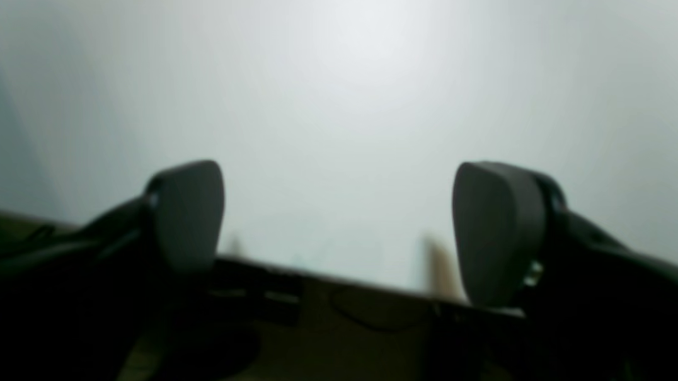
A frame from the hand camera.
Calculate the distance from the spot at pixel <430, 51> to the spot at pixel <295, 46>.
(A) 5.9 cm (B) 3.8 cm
(A)

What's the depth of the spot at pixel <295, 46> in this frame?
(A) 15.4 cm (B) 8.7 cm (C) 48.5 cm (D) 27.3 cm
(A)

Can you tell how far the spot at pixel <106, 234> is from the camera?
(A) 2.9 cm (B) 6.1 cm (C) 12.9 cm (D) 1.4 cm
(B)

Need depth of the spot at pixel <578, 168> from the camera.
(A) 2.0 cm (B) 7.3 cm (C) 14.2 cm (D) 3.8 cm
(C)

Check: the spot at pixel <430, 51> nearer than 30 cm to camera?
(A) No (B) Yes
(B)

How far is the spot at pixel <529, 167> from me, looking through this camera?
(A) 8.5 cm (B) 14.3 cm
(B)

